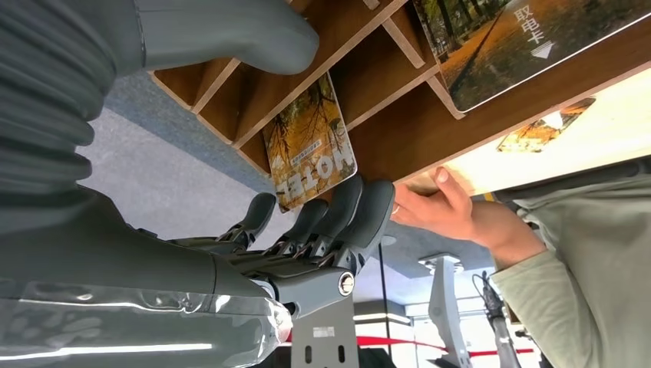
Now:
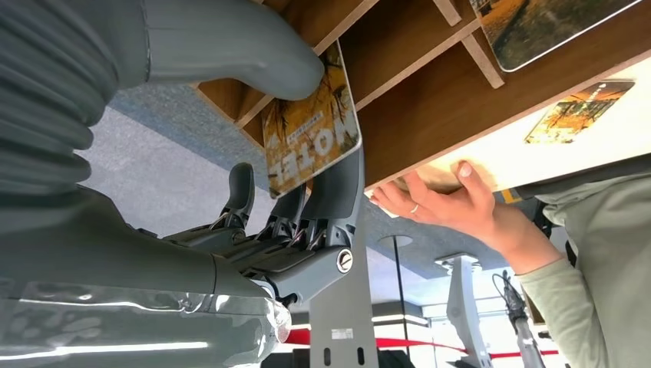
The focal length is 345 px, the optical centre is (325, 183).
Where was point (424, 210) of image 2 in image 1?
[406, 211]
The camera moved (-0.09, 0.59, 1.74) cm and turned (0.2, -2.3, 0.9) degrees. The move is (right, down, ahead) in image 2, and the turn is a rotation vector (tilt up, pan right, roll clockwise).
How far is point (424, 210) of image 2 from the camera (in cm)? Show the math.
Same point in image 1: (406, 211)
Lens distortion: small
With the camera's turn undone = (406, 211) rotated by (-0.2, 2.3, -0.9) degrees = (421, 211)
Parallax in x = 421 - 424 = -3 px, too small to triangulate
Estimated depth: about 41.6 cm
